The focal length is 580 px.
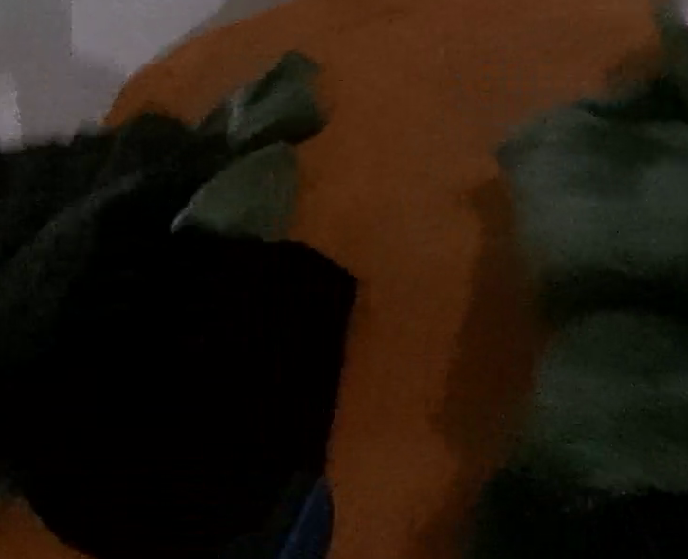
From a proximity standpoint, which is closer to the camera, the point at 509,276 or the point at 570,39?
the point at 509,276

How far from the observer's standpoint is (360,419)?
0.228 m

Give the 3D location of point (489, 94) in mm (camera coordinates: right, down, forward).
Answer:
(93, -126, 371)

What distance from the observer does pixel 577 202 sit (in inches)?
8.42

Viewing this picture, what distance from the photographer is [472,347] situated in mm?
227

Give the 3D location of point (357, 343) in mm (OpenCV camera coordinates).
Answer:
(6, 28, 260)

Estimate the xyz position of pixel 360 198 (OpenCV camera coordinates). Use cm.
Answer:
(0.9, -4.8, 34.5)

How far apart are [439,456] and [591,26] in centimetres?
35.9

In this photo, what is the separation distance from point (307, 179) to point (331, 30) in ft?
1.014

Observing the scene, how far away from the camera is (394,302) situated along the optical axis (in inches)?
10.53

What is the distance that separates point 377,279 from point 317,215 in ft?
0.277

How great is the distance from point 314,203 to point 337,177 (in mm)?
24

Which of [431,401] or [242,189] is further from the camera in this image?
[242,189]

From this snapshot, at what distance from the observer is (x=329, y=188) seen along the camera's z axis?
14.58 inches

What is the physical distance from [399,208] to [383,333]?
0.090 metres

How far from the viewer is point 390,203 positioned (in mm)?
328

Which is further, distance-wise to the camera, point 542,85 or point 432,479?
point 542,85

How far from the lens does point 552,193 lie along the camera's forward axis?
224 millimetres

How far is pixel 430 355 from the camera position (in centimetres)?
23.5

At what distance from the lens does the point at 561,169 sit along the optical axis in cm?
23.3

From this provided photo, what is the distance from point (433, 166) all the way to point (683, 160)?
155 millimetres
